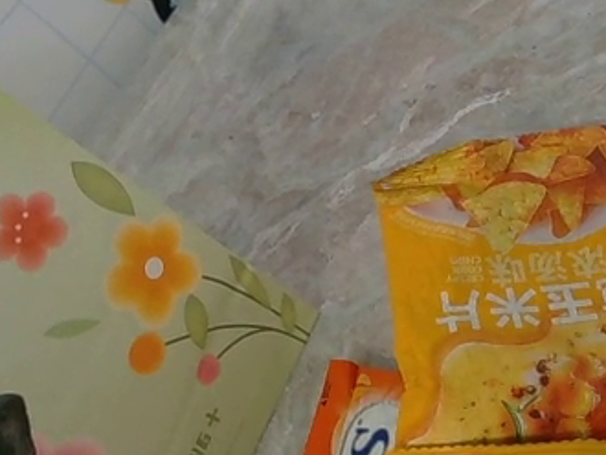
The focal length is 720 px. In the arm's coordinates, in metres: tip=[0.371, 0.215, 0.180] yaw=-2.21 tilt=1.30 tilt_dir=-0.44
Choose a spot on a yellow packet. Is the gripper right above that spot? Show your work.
Yellow packet: pixel (577, 318)
Spot straight below the gripper: below the picture
Error right in the picture ≈ -0.008 m
Error up in the picture ≈ 0.088 m
Picture right, in the arm's axes = (cos(yaw), sin(yaw)) = (cos(-2.21), sin(-2.21)) = (-0.597, -0.803)
Picture up, in the arm's axes = (-sin(yaw), cos(yaw)) = (0.803, -0.597)
Move = error right × picture right + error up × picture up = -0.008 × (-0.597, -0.803) + 0.088 × (0.803, -0.597) = (0.075, -0.046) m
New position = tip + move = (0.371, 0.215) + (0.075, -0.046) = (0.446, 0.169) m
Length of the move = √(0.075² + (-0.046)²) = 0.088 m
Lined up (within 0.02 m)? 0.088 ≥ 0.02, so no
